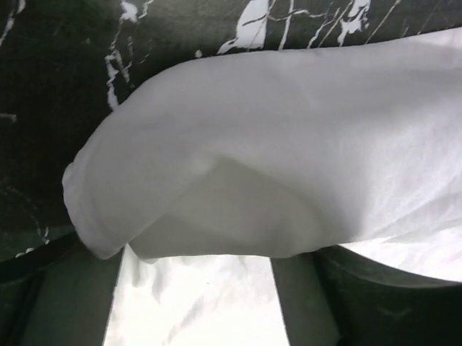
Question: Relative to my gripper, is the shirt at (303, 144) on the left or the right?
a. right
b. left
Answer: a

